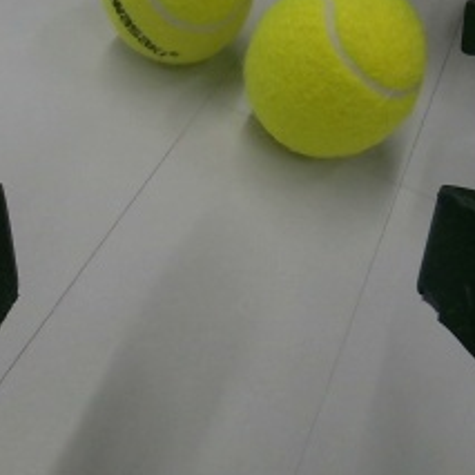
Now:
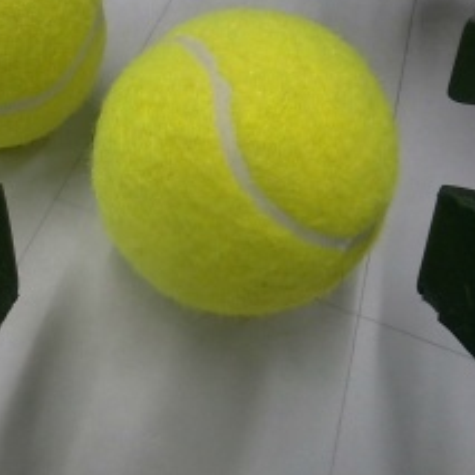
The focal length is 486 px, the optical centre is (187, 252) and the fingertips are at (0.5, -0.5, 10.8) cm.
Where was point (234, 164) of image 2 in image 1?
[332, 39]
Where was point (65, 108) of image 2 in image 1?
[224, 40]
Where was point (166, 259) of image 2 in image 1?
[290, 97]
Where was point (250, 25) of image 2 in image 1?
out of view
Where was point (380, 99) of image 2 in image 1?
[415, 20]
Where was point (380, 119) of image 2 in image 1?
[414, 27]
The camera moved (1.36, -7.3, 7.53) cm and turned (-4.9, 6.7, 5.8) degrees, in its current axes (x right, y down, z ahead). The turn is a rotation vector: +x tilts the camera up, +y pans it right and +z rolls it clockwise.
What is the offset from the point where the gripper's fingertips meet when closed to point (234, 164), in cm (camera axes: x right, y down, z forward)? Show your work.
Match in image 1: (332, 39)
Lens distortion: small
Without the rotation = (332, 39) rotated by (4.9, -6.7, -5.8) degrees = (252, -17)
Parallax in y = -17 − 164 = -181 px
Pixels from centre = -17 − 252 = -269 px
Depth = (focal length × move down − pixels from centre × move ahead) / parallax = (486 × (-7.3) − (-269) × 7.53) / (-181) = (-3547.8 − (-2025.57)) / (-181) = -1522.23 / (-181) = 8.4 cm
Right of the camera = (x − centre x) × depth / focal length = (234 − 187) × 8.4 / 486 = 0.8 cm
Down from the camera = (y − centre y) × depth / focal length = (164 − 252) × 8.4 / 486 = -1.5 cm
From the fingertips = (right, down, depth) − fingertips = (0.8, -1.5, 8.4) − (0.5, -0.5, 10.8) = (0.3, -1.0, -2.4) cm
Would the fingertips close on that exact spot? maybe
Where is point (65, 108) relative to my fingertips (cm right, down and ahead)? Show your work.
Match in image 1: (224, 40)
Lens distortion: small
Without the rotation = (224, 40) rotated by (4.9, -6.7, -5.8) degrees = (143, -12)
Parallax in y = -12 − 108 = -120 px
Pixels from centre = -12 − 252 = -264 px
Depth = (focal length × move down − pixels from centre × move ahead) / parallax = (486 × (-7.3) − (-264) × 7.53) / (-120) = (-3547.8 − (-1987.92)) / (-120) = -1559.88 / (-120) = 13.0 cm
Right of the camera = (x − centre x) × depth / focal length = (65 − 187) × 13.0 / 486 = -3.3 cm
Down from the camera = (y − centre y) × depth / focal length = (108 − 252) × 13.0 / 486 = -3.9 cm
From the fingertips = (right, down, depth) − fingertips = (-3.3, -3.9, 13.0) − (0.5, -0.5, 10.8) = (-3.8, -3.4, 2.2) cm
Would the fingertips close on that exact spot? no
